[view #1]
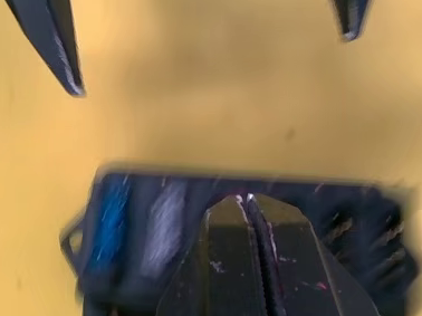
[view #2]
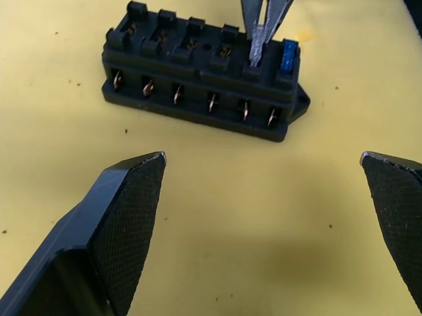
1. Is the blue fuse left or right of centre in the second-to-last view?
Left.
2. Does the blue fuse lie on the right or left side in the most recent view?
Right.
